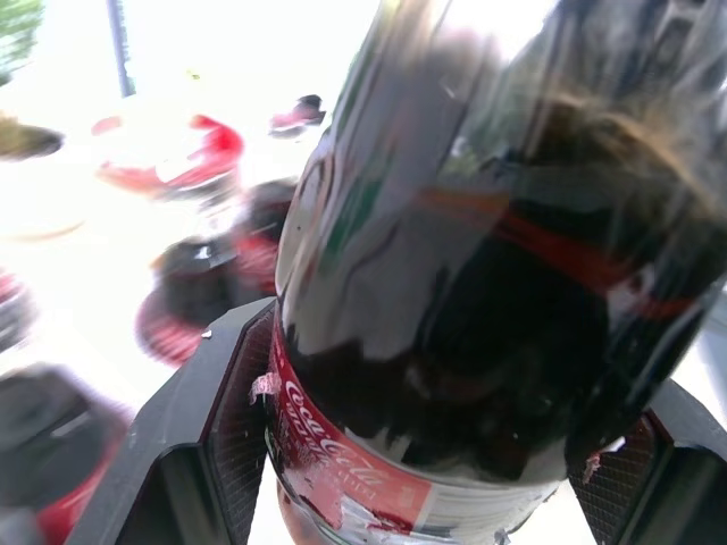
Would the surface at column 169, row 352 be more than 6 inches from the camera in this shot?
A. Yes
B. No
A.

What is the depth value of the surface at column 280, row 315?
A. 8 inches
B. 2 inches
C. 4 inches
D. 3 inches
D.

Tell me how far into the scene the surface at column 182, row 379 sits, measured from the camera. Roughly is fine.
3 inches

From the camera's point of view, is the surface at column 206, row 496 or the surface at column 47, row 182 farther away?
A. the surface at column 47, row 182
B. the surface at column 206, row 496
A.

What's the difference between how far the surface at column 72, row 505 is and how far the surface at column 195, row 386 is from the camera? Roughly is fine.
3 inches

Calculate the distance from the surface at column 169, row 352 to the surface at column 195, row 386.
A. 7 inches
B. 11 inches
A.

